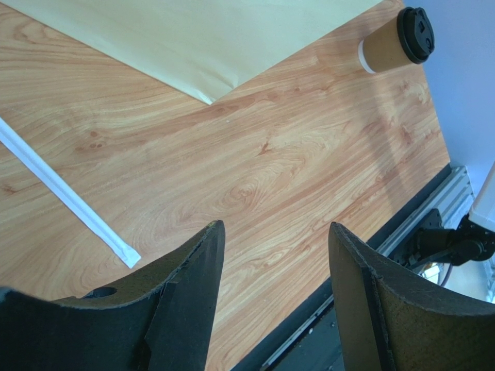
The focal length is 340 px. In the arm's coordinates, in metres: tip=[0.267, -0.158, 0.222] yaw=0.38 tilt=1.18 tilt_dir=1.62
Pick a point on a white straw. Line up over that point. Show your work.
White straw: pixel (36, 166)
Spot straight below the gripper: (136, 241)
Gap right in the image ≈ -0.085 m
Gap up in the image ≈ 0.058 m
Image right, in the arm's axes = (cos(yaw), sin(yaw)) = (cos(0.38), sin(0.38)) = (0.929, 0.371)
Image up, in the arm's axes = (-sin(yaw), cos(yaw)) = (-0.371, 0.929)
Move = gap right * image right + gap up * image up = -0.085 * (0.929, 0.371) + 0.058 * (-0.371, 0.929) = (-0.100, 0.022) m
New position = tip + move = (0.267, -0.158) + (-0.100, 0.022) = (0.167, -0.136) m
Distance to move = sqrt((-0.100)^2 + 0.022^2) = 0.102 m
Lined up before moving (within 0.02 m)? 0.102 >= 0.02, so no
